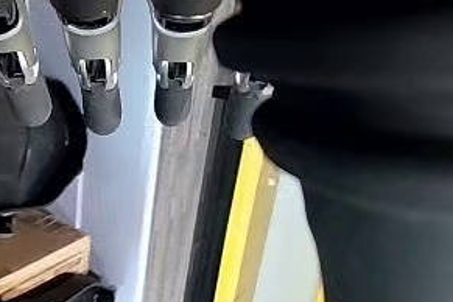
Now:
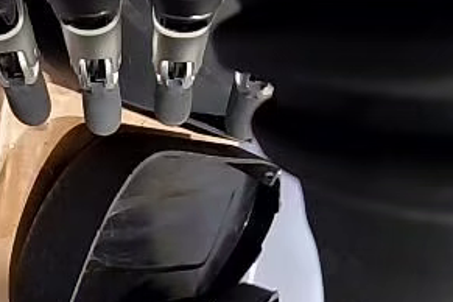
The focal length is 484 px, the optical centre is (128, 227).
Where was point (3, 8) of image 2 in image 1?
on the gripper
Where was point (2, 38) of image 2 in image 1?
on the gripper
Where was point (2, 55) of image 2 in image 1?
on the gripper
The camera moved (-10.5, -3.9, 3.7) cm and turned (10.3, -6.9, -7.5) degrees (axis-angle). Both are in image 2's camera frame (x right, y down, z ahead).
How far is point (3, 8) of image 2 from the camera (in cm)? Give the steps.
In image 1: it moves with the camera, so can't triangulate
Estimated depth ~ 11.5 cm
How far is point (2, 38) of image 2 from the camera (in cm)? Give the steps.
In image 1: it moves with the camera, so can't triangulate
Estimated depth ~ 12.1 cm
